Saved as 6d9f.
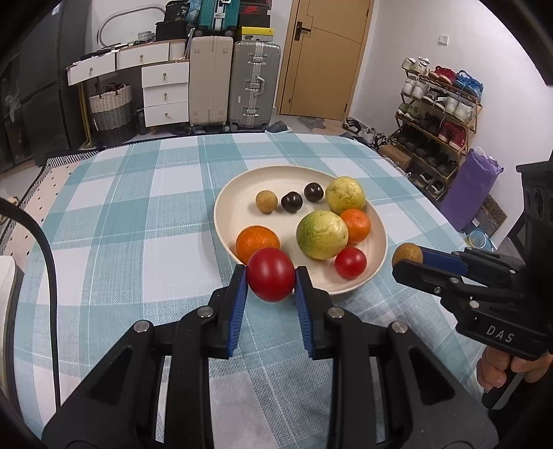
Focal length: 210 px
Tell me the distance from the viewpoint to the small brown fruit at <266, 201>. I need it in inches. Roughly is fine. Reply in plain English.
It's about 11 inches away.

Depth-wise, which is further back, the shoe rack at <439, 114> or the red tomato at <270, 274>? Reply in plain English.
The shoe rack lies farther out.

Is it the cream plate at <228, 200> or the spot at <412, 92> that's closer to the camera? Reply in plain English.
The cream plate at <228, 200>.

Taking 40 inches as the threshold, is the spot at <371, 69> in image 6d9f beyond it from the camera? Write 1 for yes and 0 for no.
1

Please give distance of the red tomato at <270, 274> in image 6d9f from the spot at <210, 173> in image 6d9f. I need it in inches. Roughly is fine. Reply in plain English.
I'd say 11 inches.

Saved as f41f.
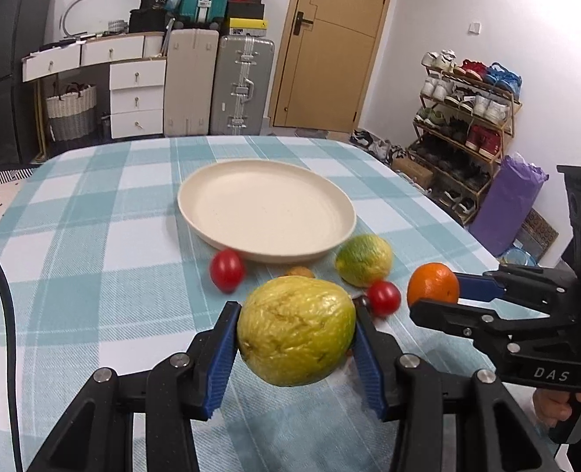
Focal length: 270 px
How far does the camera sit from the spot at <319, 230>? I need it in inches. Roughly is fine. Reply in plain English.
That's 14 inches.

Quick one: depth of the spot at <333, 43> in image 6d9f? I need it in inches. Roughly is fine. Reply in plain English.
That's 74 inches.

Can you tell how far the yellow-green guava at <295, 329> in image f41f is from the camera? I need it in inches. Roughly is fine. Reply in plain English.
Around 4 inches.

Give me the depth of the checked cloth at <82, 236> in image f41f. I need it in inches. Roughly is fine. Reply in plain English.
10 inches from the camera.

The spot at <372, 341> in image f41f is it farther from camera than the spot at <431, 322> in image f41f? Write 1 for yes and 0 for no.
0

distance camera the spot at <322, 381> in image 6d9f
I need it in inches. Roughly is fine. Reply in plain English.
Approximately 6 inches.

